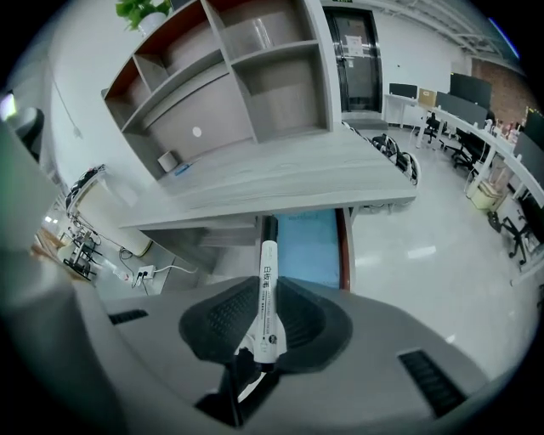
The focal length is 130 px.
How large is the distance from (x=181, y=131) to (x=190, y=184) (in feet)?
1.35

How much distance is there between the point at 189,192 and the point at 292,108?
18.73 inches

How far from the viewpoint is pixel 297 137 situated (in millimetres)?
372

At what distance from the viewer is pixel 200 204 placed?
0.26m

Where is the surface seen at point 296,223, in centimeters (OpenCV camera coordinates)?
(6.1, 2.2, 30.0)

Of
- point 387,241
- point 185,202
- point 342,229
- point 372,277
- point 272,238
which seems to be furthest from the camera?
point 387,241

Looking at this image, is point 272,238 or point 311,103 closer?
point 272,238

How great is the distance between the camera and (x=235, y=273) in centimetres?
89.3

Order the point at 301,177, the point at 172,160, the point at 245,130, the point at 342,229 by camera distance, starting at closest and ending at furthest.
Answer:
the point at 301,177, the point at 342,229, the point at 245,130, the point at 172,160

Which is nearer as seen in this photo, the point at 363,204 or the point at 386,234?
the point at 363,204

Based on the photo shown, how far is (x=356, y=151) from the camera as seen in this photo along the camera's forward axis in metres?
0.24

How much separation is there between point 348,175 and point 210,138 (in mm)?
617

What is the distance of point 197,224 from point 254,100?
49.1 centimetres

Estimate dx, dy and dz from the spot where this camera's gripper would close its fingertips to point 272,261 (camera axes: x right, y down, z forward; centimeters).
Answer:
(0.9, -0.7, 1.4)

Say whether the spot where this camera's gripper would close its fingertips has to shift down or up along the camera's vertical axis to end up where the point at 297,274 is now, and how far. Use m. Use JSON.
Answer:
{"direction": "down", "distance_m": 0.079}

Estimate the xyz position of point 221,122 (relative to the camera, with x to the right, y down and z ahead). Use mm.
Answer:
(-215, -404, 473)

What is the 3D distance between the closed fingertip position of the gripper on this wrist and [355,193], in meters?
0.17

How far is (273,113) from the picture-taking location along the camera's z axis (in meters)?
0.43

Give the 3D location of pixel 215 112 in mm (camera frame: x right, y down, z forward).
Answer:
(-234, -435, 437)

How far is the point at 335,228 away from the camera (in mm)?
267

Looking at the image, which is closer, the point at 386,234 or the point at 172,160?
the point at 172,160

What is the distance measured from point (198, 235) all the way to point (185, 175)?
529mm

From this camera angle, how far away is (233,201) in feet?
0.75

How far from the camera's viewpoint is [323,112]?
1.168 ft

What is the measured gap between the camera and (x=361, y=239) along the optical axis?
822 millimetres

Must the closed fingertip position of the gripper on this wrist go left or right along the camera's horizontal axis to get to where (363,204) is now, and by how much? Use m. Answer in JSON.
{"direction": "right", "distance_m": 0.139}

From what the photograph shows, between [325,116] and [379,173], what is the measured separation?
30.7 centimetres
